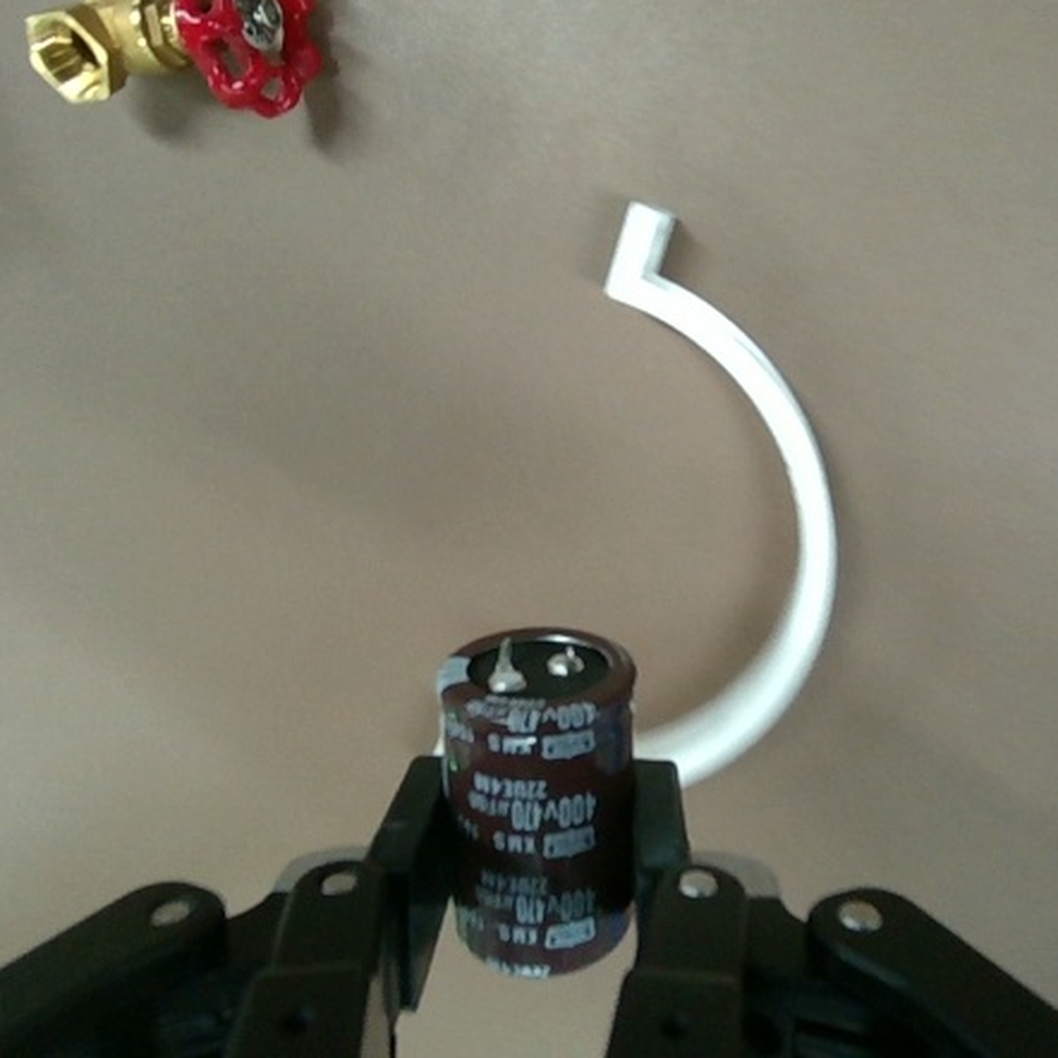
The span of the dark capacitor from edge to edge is 3 centimeters.
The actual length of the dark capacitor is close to 5 centimeters.
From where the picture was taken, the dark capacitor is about 14 centimeters away.
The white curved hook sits 25 centimeters from the camera.
